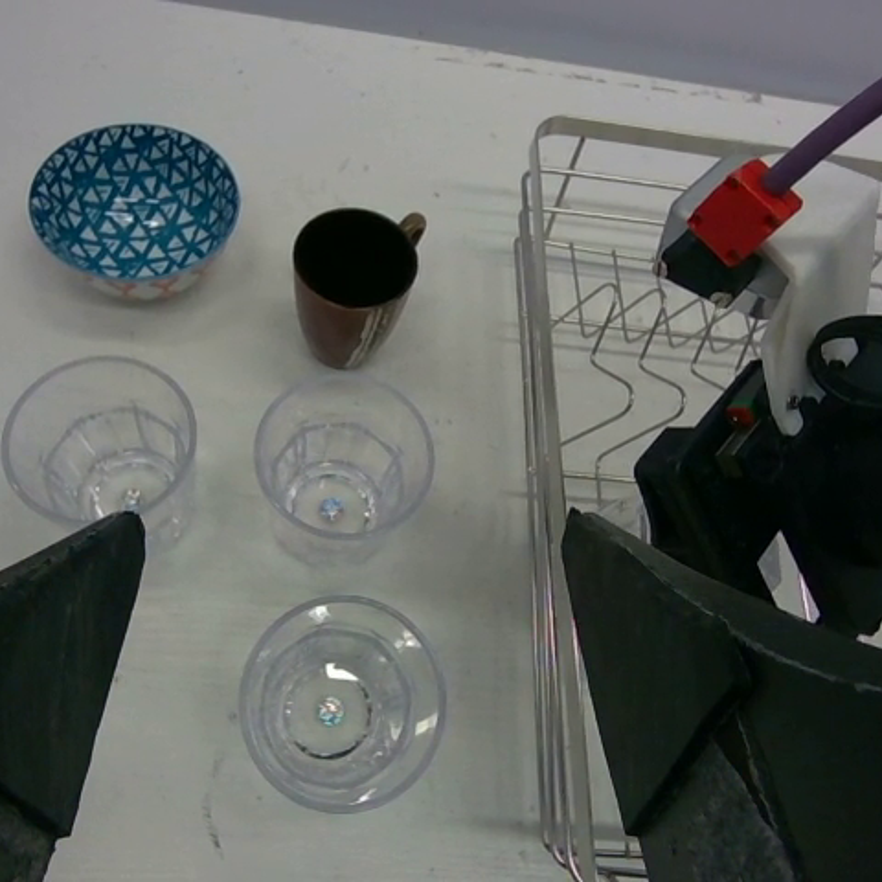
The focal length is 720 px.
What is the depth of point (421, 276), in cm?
48.5
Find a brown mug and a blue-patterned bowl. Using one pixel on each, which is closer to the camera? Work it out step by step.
Brown mug: at (357, 261), depth: about 41.6 cm
Blue-patterned bowl: at (136, 203), depth: about 45.9 cm
Depths: 41.6 < 45.9
Closer: brown mug
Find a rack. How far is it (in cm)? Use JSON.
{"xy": [629, 357], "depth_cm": 48.3}
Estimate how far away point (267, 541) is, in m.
0.398
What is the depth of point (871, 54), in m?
0.616
